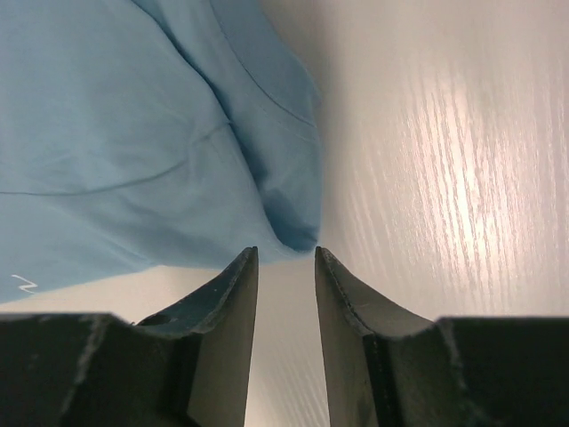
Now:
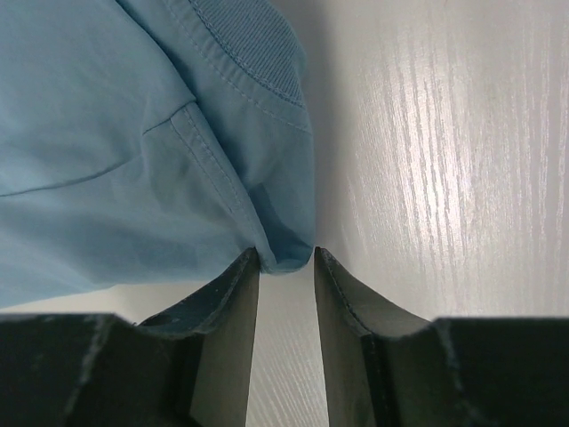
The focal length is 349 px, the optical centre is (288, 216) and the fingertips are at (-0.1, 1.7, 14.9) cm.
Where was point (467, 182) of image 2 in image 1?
[471, 173]
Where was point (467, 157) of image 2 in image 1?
[470, 152]
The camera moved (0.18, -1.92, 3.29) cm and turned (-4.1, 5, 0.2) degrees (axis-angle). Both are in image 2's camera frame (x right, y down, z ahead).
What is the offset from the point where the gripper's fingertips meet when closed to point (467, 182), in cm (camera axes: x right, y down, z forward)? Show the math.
Match in image 1: (471, 173)
Lens distortion: small
With the camera's turn undone = (471, 173) rotated by (4.1, -5, -0.2) degrees = (435, 149)
Shift in y = 149 - 182 = -33 px
Pixels from centre = 149 - 216 = -67 px
Depth = (focal length * move down - pixels from centre * move ahead) / shift = (349 * (-1.92) - (-67) * 3.29) / (-33) = (-670.08 - (-220.43)) / (-33) = -449.65 / (-33) = 13.6 cm
Right of the camera = (x - centre x) * depth / focal length = (467 - 288) * 13.6 / 349 = 7.0 cm
Down from the camera = (y - centre y) * depth / focal length = (182 - 216) * 13.6 / 349 = -1.3 cm
Offset = (right, down, depth) - fingertips = (7.0, -1.3, 13.6) - (-0.1, 1.7, 14.9) = (7.1, -3.0, -1.3) cm
Between the fingers? no
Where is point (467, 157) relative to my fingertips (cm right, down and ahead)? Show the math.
Match in image 1: (470, 152)
Lens distortion: small
With the camera's turn undone = (470, 152) rotated by (4.1, -5, -0.2) degrees = (435, 128)
Shift in x = 435 - 467 = -32 px
Pixels from centre = 435 - 288 = 147 px
Depth = (focal length * move right - pixels from centre * move ahead) / shift = (349 * 0.18 - 147 * 3.29) / (-32) = (62.82 - 483.63) / (-32) = -420.81 / (-32) = 13.2 cm
Right of the camera = (x - centre x) * depth / focal length = (467 - 288) * 13.2 / 349 = 6.8 cm
Down from the camera = (y - centre y) * depth / focal length = (157 - 216) * 13.2 / 349 = -2.2 cm
Offset = (right, down, depth) - fingertips = (6.8, -2.2, 13.2) - (-0.1, 1.7, 14.9) = (6.9, -3.9, -1.7) cm
Between the fingers? no
